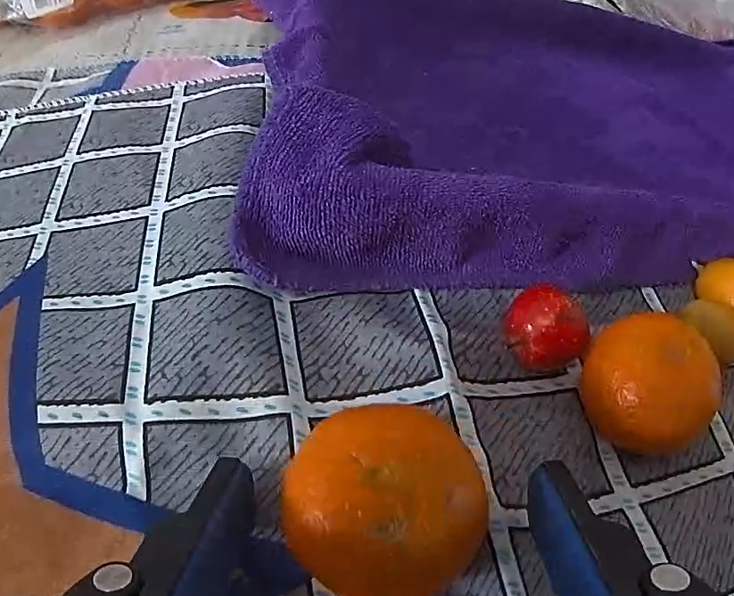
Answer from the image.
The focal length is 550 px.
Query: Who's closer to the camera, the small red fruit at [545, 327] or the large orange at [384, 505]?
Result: The large orange
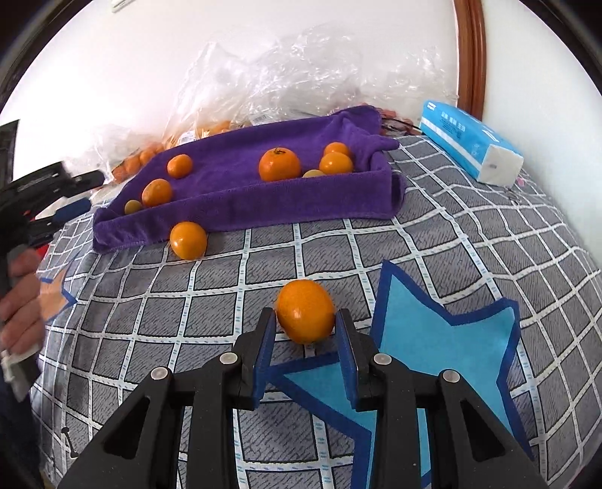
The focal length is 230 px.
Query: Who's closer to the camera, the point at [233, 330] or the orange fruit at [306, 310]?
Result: The orange fruit at [306, 310]
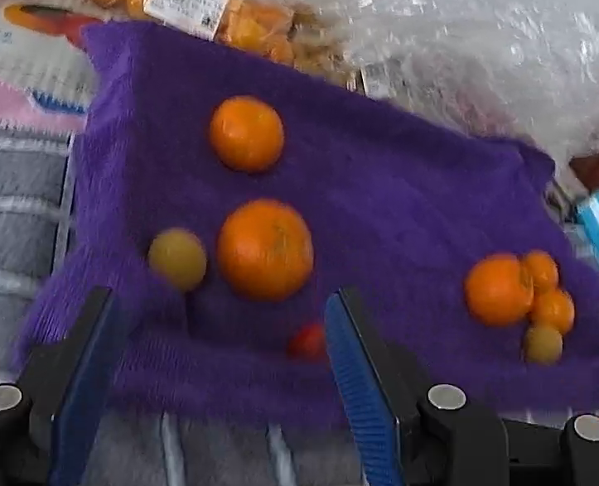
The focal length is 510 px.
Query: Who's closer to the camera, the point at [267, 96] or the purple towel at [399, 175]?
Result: The point at [267, 96]
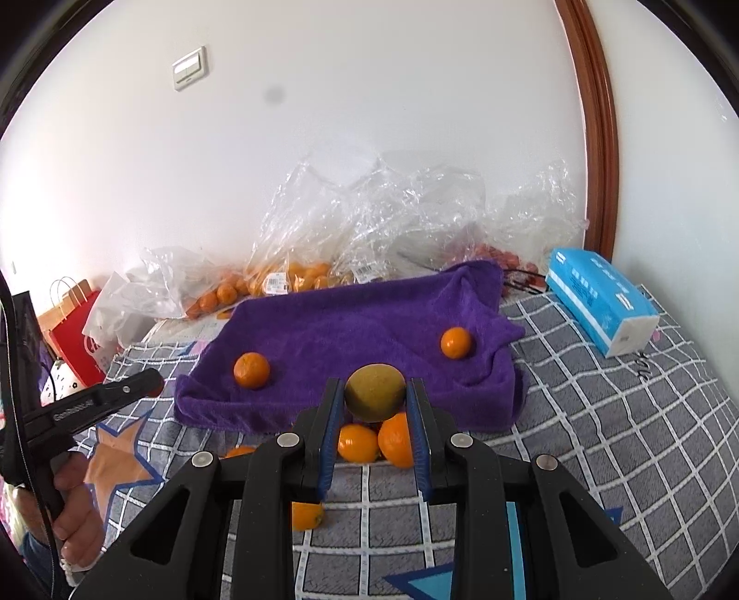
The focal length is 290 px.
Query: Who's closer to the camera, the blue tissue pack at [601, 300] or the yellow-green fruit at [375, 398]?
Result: The yellow-green fruit
